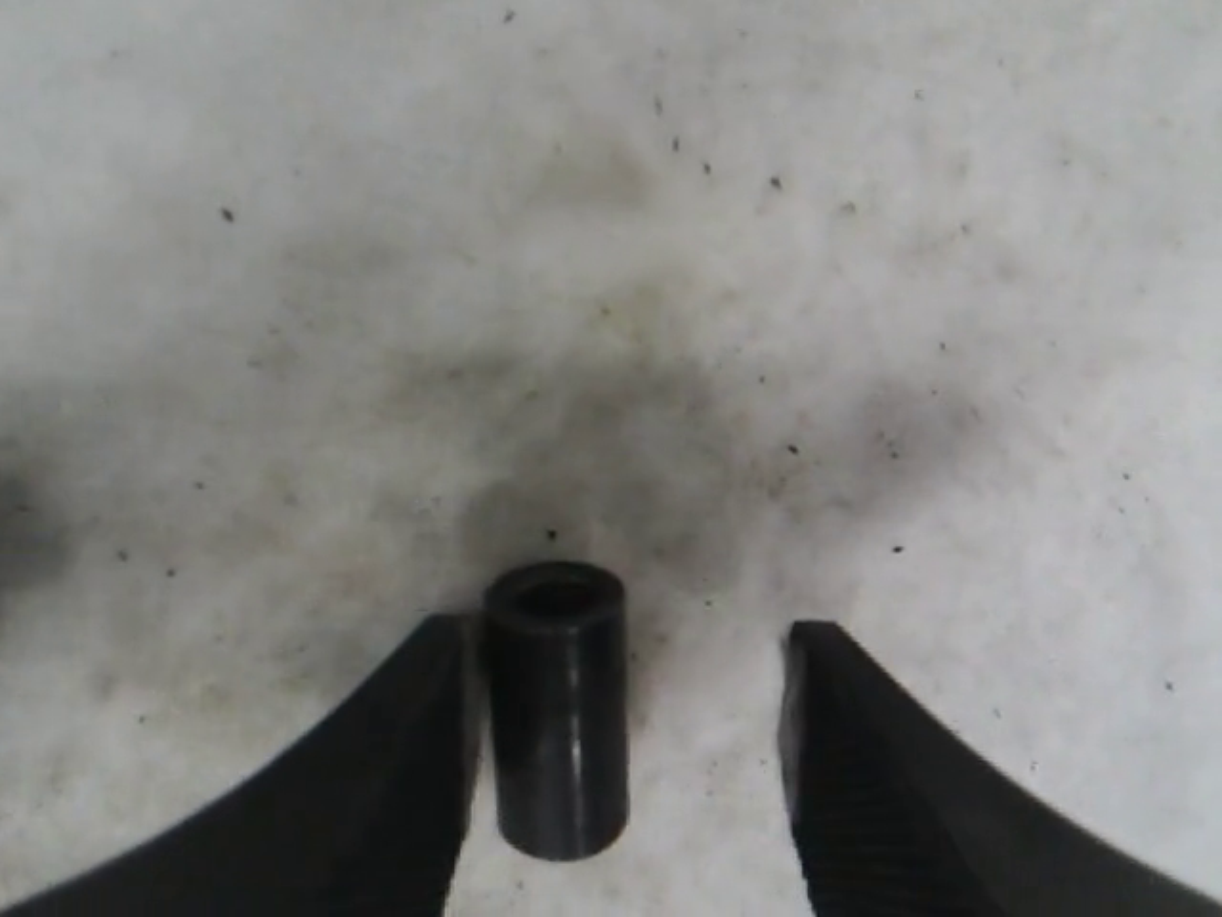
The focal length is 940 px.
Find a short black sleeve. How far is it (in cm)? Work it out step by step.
Position in the image: (558, 734)
Endpoints: (551, 562), (560, 860)
Size in pixels = sqrt((560 - 551)^2 + (860 - 562)^2) = 298 px
True size ≈ 3.6 cm
Depth = focal length * true size / size in pixels = 940 * 3.6 / 298 = 11.4 cm
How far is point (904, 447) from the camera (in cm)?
14.0
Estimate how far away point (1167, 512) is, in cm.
16.4
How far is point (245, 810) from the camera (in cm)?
7.4
